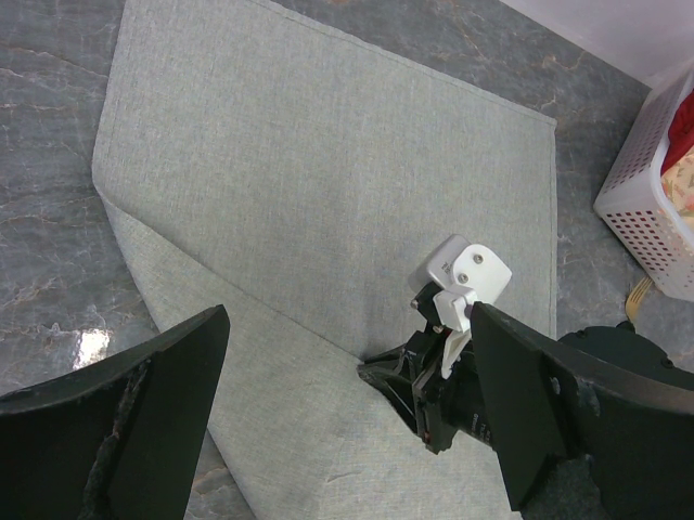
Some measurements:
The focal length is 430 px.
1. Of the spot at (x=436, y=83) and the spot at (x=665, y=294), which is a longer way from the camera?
The spot at (x=665, y=294) is further away.
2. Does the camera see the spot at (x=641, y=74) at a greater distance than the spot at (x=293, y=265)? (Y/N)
Y
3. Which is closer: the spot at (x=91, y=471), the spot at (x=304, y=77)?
The spot at (x=91, y=471) is nearer the lens.
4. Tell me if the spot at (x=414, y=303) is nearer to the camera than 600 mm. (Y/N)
Y
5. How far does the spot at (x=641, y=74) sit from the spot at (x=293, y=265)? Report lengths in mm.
Just about 658 mm.
